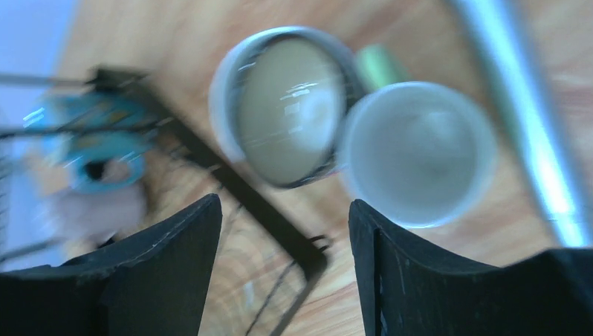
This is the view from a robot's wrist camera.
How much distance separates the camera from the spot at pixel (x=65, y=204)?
It's about 0.416 meters away.
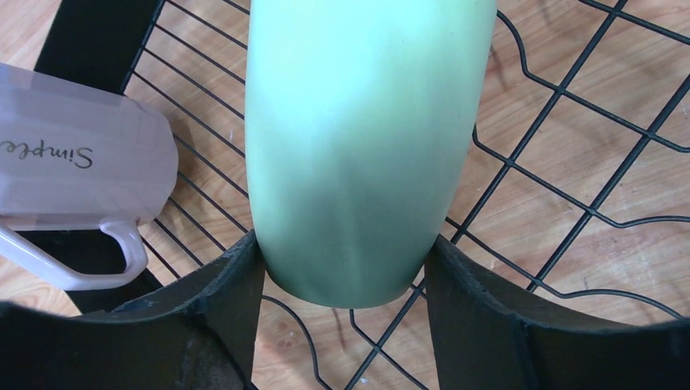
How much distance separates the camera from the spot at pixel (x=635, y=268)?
It's about 0.152 meters away.
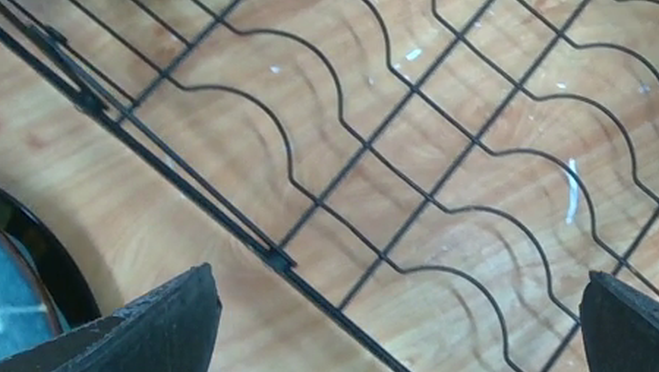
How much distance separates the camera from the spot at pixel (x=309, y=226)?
It's about 0.306 meters away.
